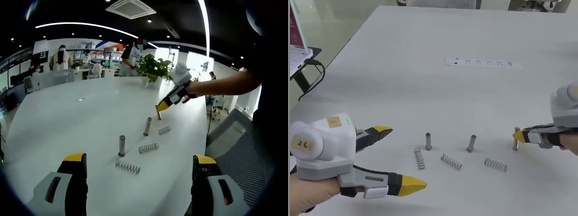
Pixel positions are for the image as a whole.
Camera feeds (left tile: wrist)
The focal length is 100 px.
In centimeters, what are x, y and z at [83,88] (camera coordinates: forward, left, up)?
(64.0, 46.7, 18.9)

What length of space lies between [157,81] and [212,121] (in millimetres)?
2489

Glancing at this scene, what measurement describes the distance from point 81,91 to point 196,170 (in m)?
0.722

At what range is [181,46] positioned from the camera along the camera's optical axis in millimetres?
3753

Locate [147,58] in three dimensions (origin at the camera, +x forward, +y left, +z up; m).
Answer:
(0.787, -0.058, 0.493)

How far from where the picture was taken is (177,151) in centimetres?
23.4

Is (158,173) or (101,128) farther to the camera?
(101,128)

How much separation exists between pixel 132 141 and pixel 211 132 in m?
0.319

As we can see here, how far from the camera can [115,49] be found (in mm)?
4191

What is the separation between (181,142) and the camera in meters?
0.267

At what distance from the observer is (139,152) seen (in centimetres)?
21.7

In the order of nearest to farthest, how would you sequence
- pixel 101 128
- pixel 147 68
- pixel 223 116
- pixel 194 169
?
pixel 194 169
pixel 101 128
pixel 147 68
pixel 223 116

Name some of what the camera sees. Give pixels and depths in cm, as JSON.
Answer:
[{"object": "potted plant", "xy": [153, 68], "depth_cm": 77.9}]

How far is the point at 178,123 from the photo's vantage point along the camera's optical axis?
368 millimetres

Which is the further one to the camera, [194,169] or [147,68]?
[147,68]

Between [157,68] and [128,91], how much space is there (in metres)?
0.334

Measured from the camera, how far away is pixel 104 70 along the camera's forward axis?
2614 millimetres

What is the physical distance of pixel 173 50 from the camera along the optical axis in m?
4.096
